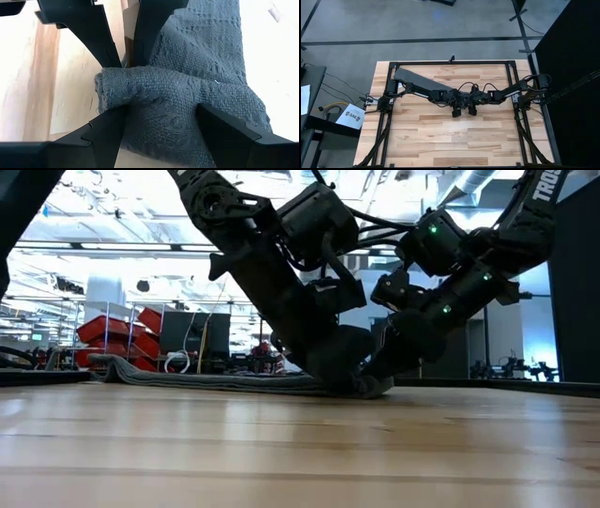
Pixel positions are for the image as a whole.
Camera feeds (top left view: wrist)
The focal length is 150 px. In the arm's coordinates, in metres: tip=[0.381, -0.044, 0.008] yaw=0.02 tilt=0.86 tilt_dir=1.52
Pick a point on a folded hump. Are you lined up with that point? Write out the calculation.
Folded hump: pixel (158, 93)
Spot straight below the gripper: (163, 110)
Offset right in the picture ≈ -0.006 m
Offset up in the picture ≈ 0.003 m
Picture right, in the arm's axes = (cos(yaw), sin(yaw)) = (cos(0.02), sin(0.02)) = (1.000, 0.020)
Picture up, in the arm's axes = (-sin(yaw), cos(yaw)) = (-0.020, 1.000)
Move = offset right × picture right + offset up × picture up = -0.006 × (1.000, 0.020) + 0.003 × (-0.020, 1.000) = (-0.006, 0.003) m
New position = tip + move = (0.381, -0.044) + (-0.006, 0.003) = (0.375, -0.041) m
Distance to move = √((-0.006)² + 0.003²) = 0.007 m
Lined up (within 0.02 m)? 0.007 < 0.02, so yes
